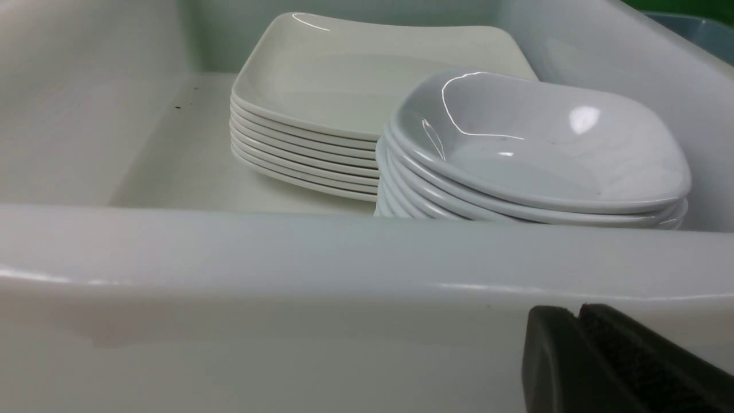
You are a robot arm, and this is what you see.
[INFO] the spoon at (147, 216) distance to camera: not in the image
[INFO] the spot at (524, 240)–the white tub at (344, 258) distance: 2.0 in
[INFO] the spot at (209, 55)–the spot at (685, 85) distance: 16.9 in
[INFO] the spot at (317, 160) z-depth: 13.9 in
